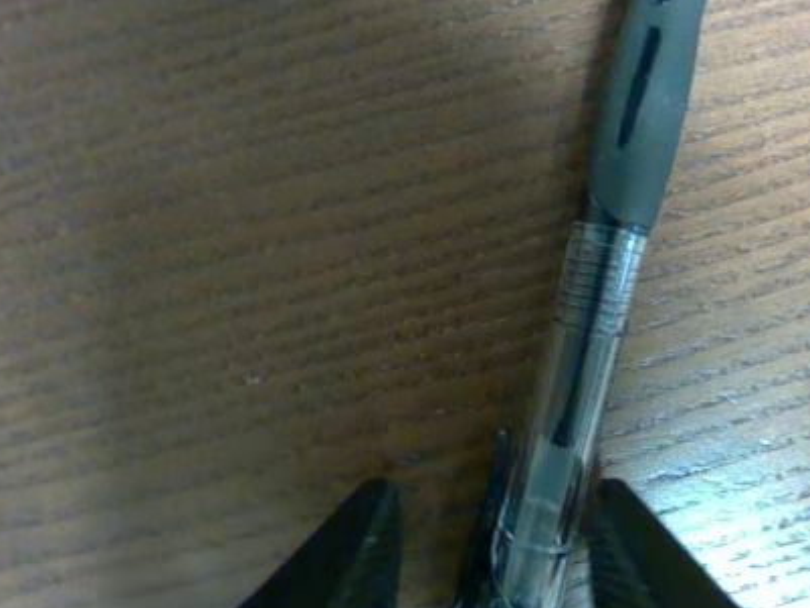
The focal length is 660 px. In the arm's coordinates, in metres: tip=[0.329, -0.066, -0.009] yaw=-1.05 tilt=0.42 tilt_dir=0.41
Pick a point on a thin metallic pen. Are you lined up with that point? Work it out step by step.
Thin metallic pen: at (594, 283)
Where the gripper would land: (484, 513)
Error right in the image ~ 0.014 m
Error up in the image ~ 0.033 m
Image right, in the arm's axes = (cos(yaw), sin(yaw)) = (cos(-1.05), sin(-1.05)) = (0.498, -0.867)
Image up, in the arm's axes = (-sin(yaw), cos(yaw)) = (0.867, 0.498)
Move = error right * image right + error up * image up = 0.014 * (0.498, -0.867) + 0.033 * (0.867, 0.498) = (0.036, 0.004) m
Goal = tip + move = (0.329, -0.066) + (0.036, 0.004) = (0.365, -0.062) m
Length of the move = sqrt(0.036**2 + 0.004**2) = 0.036 m
Lined up (within 0.02 m)? 0.036 >= 0.02, so no
